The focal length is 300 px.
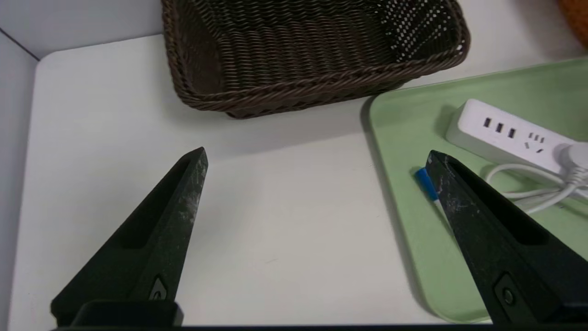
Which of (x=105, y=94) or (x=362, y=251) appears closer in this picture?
(x=362, y=251)

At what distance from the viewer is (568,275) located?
0.217 feet

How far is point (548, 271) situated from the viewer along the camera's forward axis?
0.220ft

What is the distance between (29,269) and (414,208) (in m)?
0.435

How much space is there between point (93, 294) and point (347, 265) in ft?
0.941

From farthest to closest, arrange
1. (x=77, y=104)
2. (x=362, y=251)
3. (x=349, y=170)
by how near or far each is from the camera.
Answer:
(x=77, y=104), (x=349, y=170), (x=362, y=251)

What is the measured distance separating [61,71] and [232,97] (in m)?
0.312

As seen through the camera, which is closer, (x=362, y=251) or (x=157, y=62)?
(x=362, y=251)

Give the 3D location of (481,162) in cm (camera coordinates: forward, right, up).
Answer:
(35.2, 22.5, 0.6)

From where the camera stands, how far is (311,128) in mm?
374

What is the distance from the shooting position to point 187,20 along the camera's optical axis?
1.084ft

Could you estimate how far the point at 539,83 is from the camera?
1.269ft

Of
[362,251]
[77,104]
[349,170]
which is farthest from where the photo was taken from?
[77,104]

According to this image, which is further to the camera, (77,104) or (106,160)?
(77,104)

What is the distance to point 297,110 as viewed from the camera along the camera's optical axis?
38.0 cm

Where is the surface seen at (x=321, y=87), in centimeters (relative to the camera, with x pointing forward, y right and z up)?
(27.5, 2.6, 7.4)

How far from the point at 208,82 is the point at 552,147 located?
39.0 cm

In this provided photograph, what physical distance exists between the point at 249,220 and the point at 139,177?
5.78 inches

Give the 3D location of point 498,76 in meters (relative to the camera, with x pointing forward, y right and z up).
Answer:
(0.385, 0.269, 0.120)

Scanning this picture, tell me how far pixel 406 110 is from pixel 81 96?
17.07 inches

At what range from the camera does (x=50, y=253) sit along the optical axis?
330 mm

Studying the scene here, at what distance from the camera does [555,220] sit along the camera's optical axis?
327 millimetres

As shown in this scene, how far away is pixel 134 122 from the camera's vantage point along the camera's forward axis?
383mm
